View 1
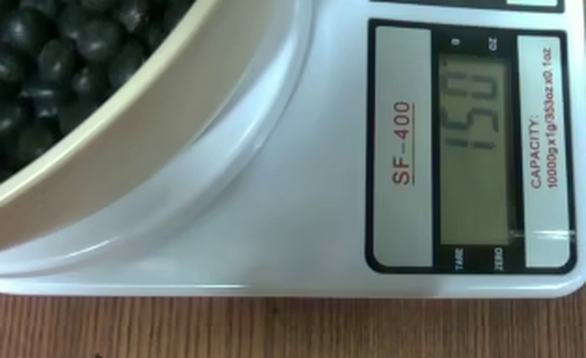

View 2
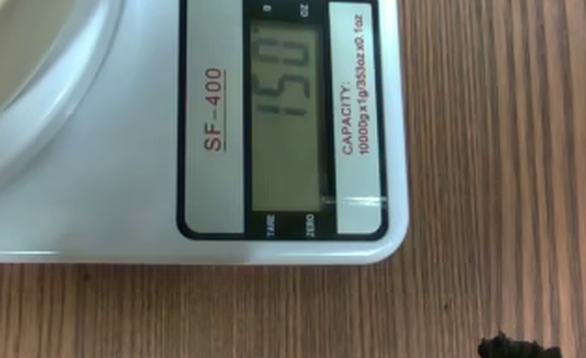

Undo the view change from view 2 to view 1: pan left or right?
right
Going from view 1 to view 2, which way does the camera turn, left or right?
right
